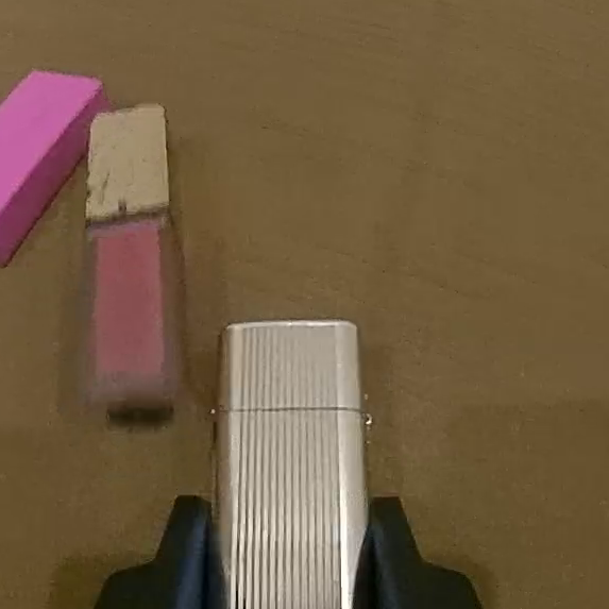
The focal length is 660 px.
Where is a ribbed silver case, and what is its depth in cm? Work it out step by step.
Pixel: (291, 521)
Edge pixels: (212, 544), (367, 544)
Size in the image = 367 - 212 = 155 px
Physical size ~ 2.6 cm
Depth = focal length * physical size / size in the image = 660 * 2.6 / 155 = 11.1 cm
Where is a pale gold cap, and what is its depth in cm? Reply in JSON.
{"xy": [129, 163], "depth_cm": 14.8}
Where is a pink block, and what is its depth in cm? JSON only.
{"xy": [10, 163], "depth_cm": 16.5}
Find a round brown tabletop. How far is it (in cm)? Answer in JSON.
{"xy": [510, 138], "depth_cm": 17.8}
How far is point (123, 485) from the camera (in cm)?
13.8
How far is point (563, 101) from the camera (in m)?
0.185
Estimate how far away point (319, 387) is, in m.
0.120
